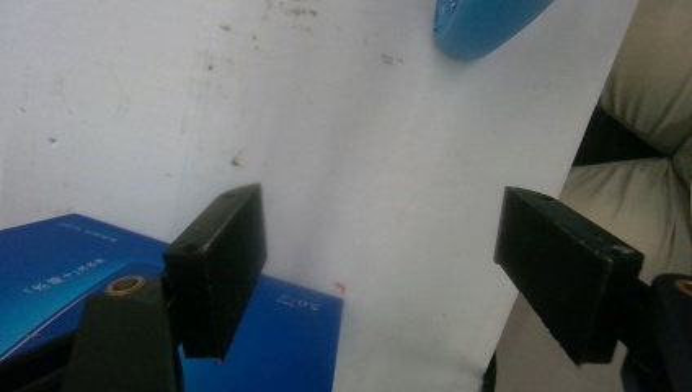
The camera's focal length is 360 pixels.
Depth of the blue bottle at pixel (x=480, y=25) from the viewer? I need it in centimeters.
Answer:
19
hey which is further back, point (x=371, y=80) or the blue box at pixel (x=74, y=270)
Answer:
point (x=371, y=80)
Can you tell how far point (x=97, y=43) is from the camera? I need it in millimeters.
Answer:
274
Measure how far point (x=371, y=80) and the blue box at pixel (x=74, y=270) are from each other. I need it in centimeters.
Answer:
24
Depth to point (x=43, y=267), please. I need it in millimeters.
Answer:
215
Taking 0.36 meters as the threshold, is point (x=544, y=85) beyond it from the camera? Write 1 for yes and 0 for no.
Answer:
0
